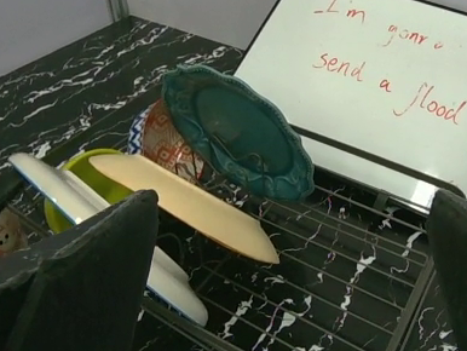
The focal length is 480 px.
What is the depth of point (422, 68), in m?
0.647
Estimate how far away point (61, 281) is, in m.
0.088
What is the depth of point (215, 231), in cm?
37.0
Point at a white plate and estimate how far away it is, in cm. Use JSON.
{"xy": [73, 197], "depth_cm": 30.8}
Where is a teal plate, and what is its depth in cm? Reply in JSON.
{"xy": [242, 134], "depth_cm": 54.6}
